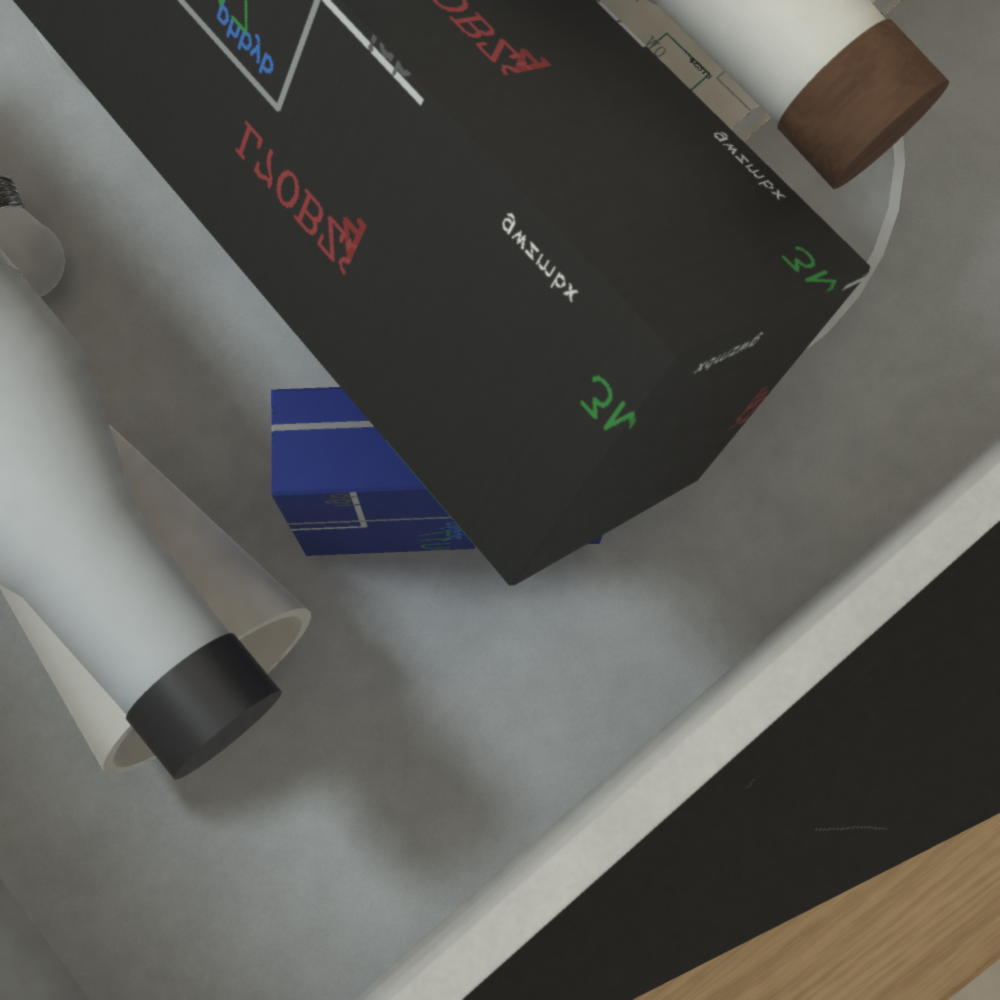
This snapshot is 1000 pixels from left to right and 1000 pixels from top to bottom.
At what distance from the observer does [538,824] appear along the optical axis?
387mm

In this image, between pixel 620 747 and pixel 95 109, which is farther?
pixel 95 109

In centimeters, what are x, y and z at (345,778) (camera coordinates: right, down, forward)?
(-4.3, 7.7, 38.9)

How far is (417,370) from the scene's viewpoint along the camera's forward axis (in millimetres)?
289

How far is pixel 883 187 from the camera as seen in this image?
39.6 centimetres

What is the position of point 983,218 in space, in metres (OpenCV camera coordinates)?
(0.150, -0.087, 0.434)

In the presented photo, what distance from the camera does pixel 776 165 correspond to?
428mm

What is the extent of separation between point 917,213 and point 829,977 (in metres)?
0.23

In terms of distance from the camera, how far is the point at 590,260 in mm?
249

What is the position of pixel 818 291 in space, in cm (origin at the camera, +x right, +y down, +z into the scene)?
(6.2, -4.1, 27.4)

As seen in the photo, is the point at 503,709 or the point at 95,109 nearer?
the point at 503,709

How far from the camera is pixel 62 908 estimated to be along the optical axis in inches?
14.94

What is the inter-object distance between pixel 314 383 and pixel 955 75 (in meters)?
0.23

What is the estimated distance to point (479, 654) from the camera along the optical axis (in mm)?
398

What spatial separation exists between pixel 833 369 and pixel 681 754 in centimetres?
26.5

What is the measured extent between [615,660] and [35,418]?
176mm

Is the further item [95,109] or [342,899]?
[95,109]

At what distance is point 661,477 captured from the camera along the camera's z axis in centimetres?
30.7

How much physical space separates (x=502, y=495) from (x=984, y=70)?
262 mm

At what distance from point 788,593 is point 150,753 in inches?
7.24

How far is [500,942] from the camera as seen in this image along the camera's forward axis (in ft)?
0.56
